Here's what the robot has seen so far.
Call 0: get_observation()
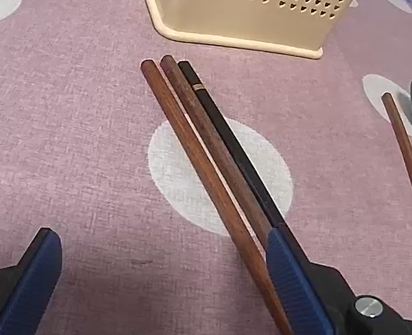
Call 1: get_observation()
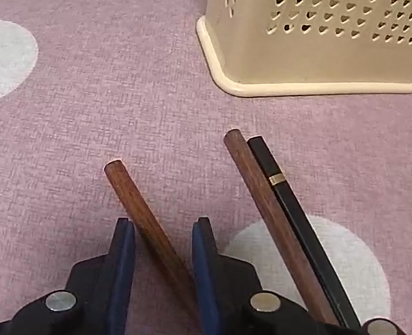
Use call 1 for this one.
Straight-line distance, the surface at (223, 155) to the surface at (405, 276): nine centimetres.
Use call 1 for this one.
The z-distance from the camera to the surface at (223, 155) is sixteen centimetres.
